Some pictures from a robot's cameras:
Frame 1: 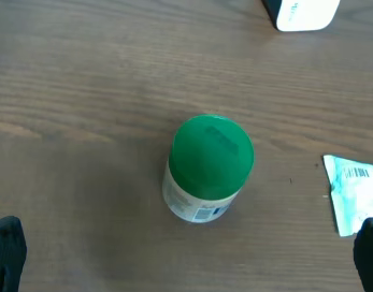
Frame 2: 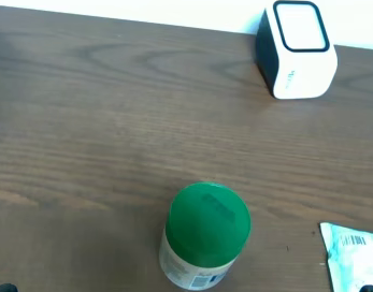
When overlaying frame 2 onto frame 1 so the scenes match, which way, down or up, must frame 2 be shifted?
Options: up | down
up
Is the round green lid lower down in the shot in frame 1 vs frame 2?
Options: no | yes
no
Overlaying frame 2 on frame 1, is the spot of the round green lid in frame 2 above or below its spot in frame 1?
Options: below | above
below
